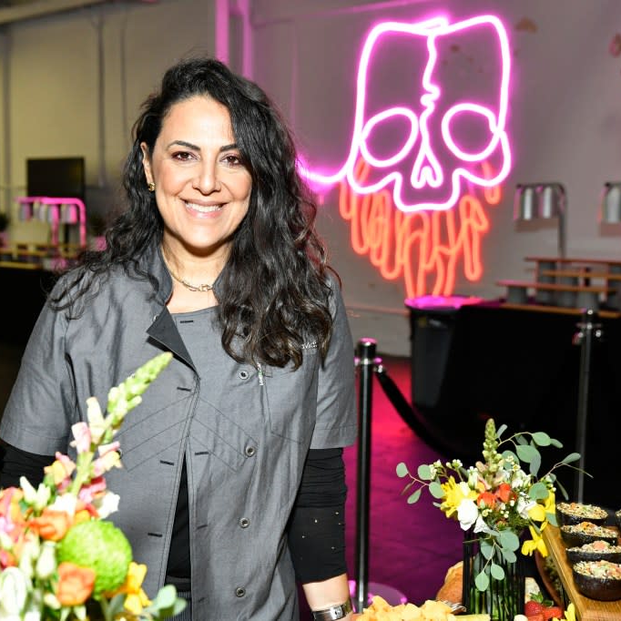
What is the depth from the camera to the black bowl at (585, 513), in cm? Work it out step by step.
Opposite edges: (556, 514), (608, 513)
Actual span across the view ≈ 9.6 cm
Span in the image = √((608 - 556)² + (514 - 513)²) = 52 px
Focal length ≈ 880 px
Depth = focal length · actual span / span in the image = 880 · 9.6 / 52 = 162.5 cm
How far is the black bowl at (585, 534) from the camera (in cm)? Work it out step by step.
Opposite edges: (560, 536), (616, 530)
Actual span across the view ≈ 9.8 cm
Span in the image = √((616 - 560)² + (536 - 530)²) = 56 px
Depth = focal length · actual span / span in the image = 880 · 9.8 / 56 = 154.0 cm
